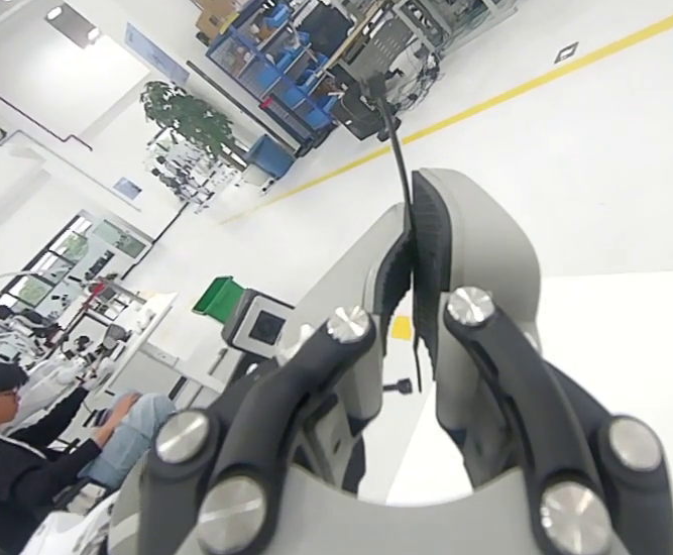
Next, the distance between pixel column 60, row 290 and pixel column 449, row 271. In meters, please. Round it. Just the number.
7.1
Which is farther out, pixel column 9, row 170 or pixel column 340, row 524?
pixel column 9, row 170
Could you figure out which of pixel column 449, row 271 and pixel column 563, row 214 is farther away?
pixel column 563, row 214
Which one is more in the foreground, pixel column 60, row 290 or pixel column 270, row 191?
pixel column 270, row 191
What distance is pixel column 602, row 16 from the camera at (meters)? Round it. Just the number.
2.0
